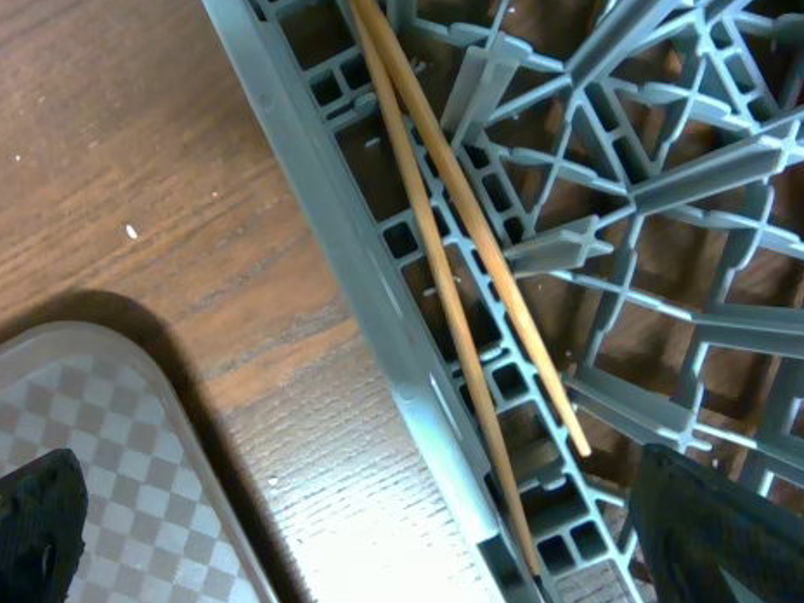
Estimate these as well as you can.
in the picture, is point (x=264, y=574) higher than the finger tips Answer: no
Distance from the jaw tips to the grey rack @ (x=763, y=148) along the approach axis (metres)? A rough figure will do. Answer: 0.08 m
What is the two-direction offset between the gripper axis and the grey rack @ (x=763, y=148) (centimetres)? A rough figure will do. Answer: right: 11 cm and up: 4 cm
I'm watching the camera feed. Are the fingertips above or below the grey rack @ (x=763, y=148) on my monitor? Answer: below
